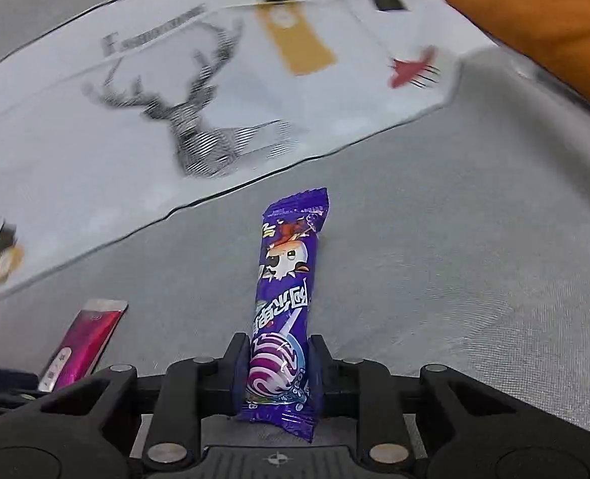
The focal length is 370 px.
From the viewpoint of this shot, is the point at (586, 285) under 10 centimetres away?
No.
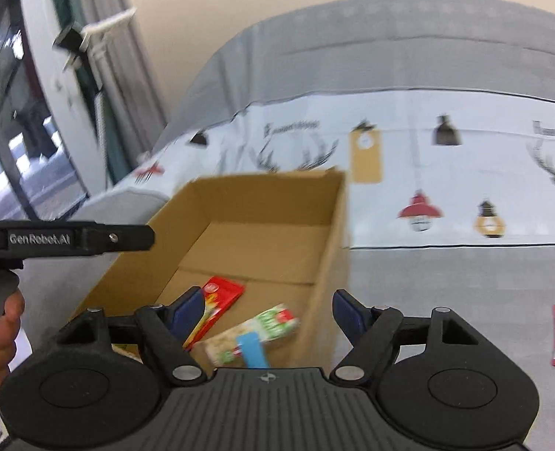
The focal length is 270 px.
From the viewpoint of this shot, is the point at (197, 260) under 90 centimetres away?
Yes.
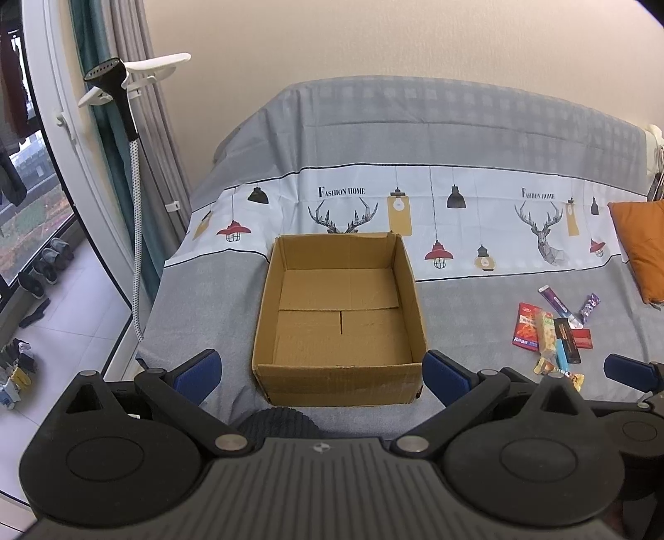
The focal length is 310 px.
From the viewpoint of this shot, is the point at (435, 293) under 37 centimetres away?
No.
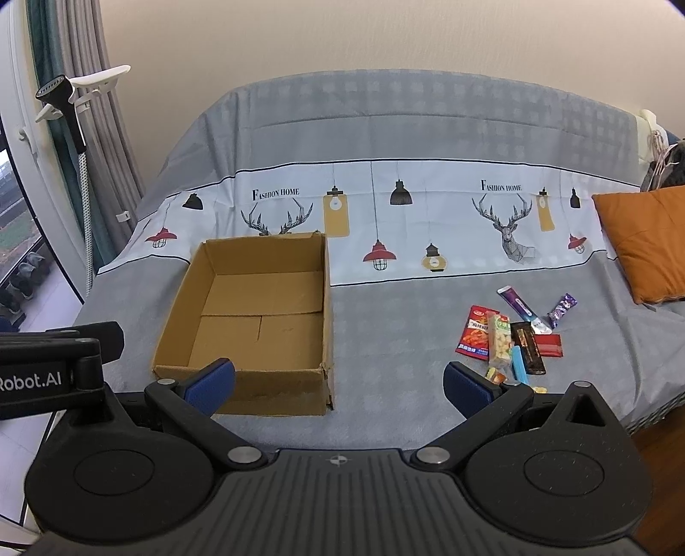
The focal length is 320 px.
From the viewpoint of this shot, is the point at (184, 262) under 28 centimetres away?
No.
